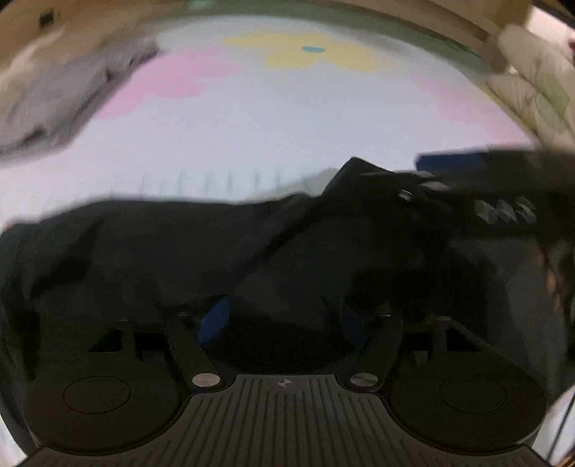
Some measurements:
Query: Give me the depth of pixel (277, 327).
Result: 13.2cm.
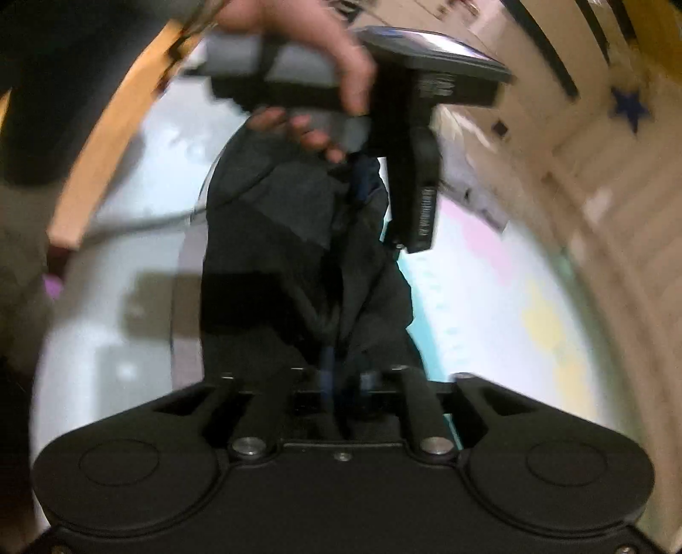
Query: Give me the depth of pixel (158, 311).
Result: 16.7cm.
